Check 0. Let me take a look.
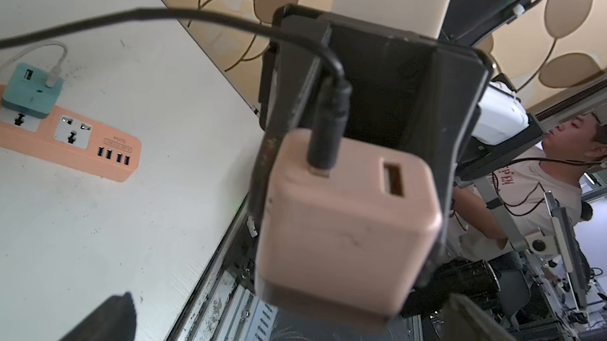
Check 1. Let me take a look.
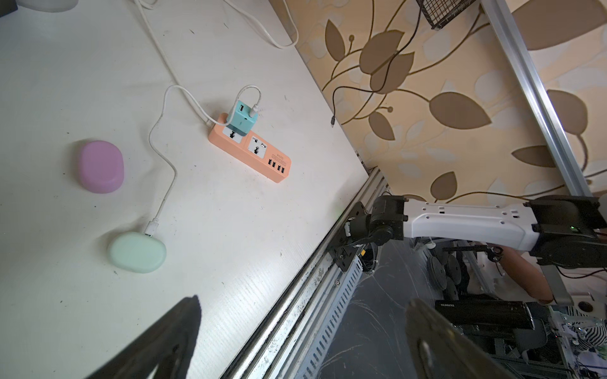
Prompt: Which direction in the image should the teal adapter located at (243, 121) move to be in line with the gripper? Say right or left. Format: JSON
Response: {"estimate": "right"}

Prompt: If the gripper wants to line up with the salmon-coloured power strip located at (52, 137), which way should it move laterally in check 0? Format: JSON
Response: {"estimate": "left"}

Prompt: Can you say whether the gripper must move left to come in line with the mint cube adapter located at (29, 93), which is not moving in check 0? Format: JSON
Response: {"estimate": true}

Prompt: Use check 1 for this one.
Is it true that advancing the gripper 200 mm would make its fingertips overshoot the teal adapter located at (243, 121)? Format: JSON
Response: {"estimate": false}

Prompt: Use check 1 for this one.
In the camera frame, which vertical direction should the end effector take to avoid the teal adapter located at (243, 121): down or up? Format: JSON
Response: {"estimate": "down"}

